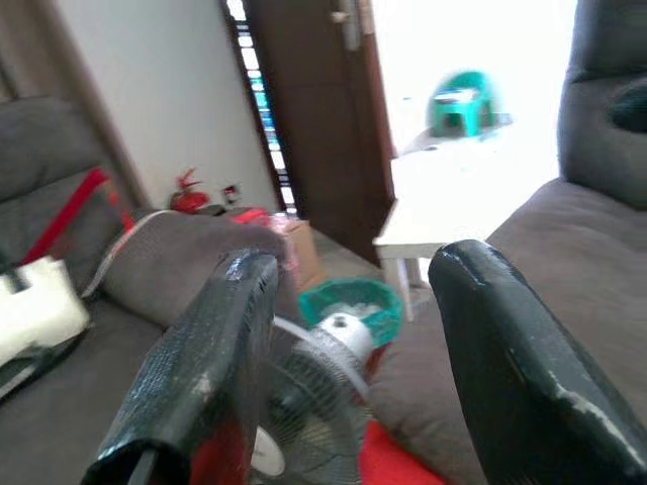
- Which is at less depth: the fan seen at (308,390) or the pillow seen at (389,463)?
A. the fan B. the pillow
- B
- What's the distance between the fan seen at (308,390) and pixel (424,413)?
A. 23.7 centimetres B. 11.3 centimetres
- A
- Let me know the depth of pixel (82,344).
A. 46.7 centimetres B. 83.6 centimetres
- B
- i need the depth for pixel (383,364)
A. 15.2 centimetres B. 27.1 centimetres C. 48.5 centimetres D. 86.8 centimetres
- C
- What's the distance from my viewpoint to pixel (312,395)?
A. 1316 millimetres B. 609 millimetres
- B
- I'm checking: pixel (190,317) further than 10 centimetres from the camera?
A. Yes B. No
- B
